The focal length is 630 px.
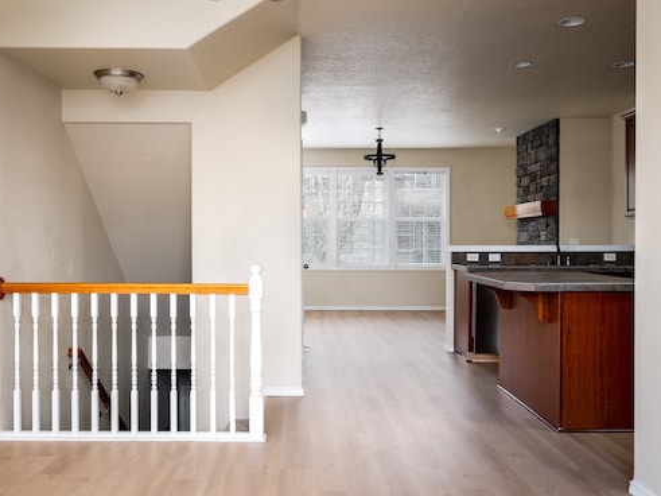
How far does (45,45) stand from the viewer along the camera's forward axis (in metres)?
3.59

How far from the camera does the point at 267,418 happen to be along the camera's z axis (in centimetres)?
405

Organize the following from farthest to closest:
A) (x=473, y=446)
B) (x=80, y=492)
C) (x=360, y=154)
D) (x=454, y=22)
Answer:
1. (x=360, y=154)
2. (x=454, y=22)
3. (x=473, y=446)
4. (x=80, y=492)

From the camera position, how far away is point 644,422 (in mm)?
2858

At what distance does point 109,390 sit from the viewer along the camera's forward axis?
562 cm

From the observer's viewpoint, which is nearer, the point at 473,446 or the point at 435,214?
the point at 473,446

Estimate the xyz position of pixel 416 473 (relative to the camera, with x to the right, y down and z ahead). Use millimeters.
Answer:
(421, 1105, 3107)

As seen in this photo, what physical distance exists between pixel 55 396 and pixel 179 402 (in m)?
3.76

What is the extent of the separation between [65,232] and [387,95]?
352 cm

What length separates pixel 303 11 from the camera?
4.11 metres

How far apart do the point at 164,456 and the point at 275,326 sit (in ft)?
5.11

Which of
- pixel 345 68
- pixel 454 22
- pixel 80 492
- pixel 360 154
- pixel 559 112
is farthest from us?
pixel 360 154

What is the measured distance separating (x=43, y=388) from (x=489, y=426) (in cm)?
299

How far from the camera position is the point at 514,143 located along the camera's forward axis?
10.00 m

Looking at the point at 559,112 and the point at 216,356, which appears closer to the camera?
the point at 216,356

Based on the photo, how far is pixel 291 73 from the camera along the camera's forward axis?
463 cm

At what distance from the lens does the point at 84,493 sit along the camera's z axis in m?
2.77

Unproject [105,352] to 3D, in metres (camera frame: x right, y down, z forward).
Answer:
(-1.99, 0.92, 5.49)

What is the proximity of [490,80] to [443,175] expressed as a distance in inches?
184

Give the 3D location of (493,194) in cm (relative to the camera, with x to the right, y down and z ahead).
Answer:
(267, -87, 1053)

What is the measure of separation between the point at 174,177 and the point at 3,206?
1.64 metres

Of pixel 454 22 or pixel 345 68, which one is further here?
pixel 345 68

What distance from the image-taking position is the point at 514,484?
2.98 metres
